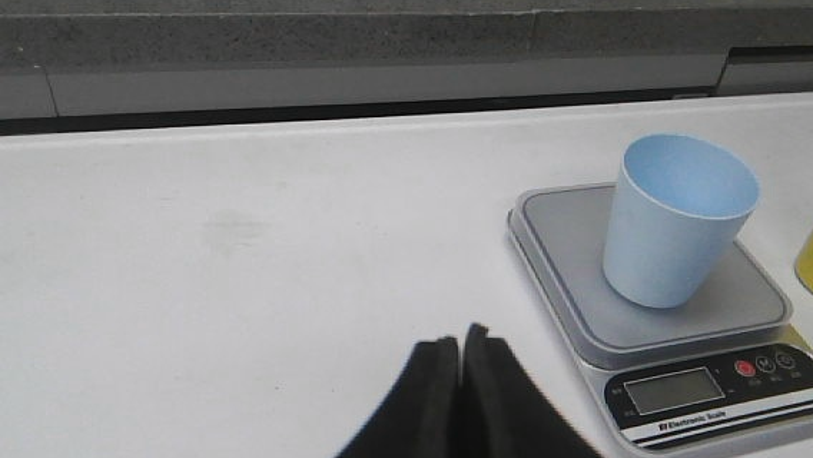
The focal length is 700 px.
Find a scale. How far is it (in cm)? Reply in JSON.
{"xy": [717, 368], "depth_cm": 40.8}
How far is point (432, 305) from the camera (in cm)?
45.1
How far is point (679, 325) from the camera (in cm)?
41.1
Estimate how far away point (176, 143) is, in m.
0.549
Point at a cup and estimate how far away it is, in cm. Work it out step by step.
Pixel: (684, 196)
Opposite edges: (657, 307), (700, 141)
Apparent size = √((700 − 657)² + (307 − 141)²) = 171 px
Real size ≈ 10.0 cm
Distance from the camera = focal length × real size / apparent size = 700 × 10.0 / 171 = 40.9 cm
